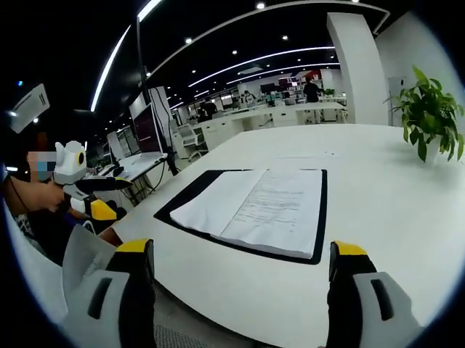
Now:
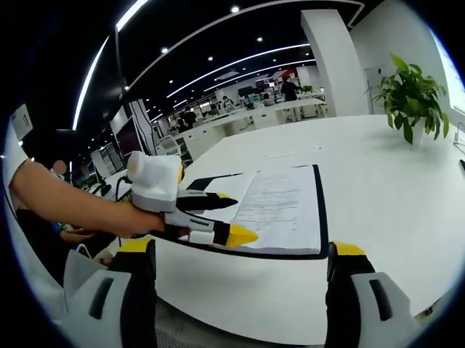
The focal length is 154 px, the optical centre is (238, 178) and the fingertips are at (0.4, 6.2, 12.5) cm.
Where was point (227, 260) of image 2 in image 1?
[226, 253]
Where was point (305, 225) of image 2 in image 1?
[303, 228]
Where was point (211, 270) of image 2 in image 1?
[210, 260]
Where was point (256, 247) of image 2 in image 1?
[253, 243]
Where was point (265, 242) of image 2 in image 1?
[262, 239]
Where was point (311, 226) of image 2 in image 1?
[308, 230]
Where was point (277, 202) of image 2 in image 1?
[280, 202]
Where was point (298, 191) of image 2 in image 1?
[303, 194]
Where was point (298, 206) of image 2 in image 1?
[299, 208]
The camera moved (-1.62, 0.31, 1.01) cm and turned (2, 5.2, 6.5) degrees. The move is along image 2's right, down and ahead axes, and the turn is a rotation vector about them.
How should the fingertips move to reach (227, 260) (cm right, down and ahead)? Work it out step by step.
Same point in image 1: (226, 253)
Lens distortion: too large to triangulate
Estimated depth ≈ 25.4 cm
Right of the camera ≈ -2.0 cm
Down from the camera ≈ 15.3 cm
From the fingertips = (right, down, depth) - fingertips = (-2.0, 15.3, 25.4) - (0.4, 6.2, 12.5) = (-2.4, 9.1, 12.9) cm
Would closing now pinch that exact spot? no
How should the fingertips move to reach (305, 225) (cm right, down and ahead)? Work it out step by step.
Same point in image 1: (303, 228)
Lens distortion: small
Without the rotation = (303, 228) rotated by (-2, -5.2, -6.5) degrees = (293, 225)
Disparity in x = 293 - 305 = -12 px
Pixels from centre = 293 - 238 = 55 px
Depth = (focal length * move right - pixels from centre * move ahead) / disparity = (154 * (-1.62) - 55 * 1.01) / (-12) = (-249.48 - 55.55) / (-12) = -305.03 / (-12) = 25.4 cm
Right of the camera ≈ 12.2 cm
Down from the camera ≈ 8.8 cm
From the fingertips = (right, down, depth) - fingertips = (12.2, 8.8, 25.4) - (0.4, 6.2, 12.5) = (11.8, 2.6, 12.9) cm
Would closing now pinch that exact spot? no
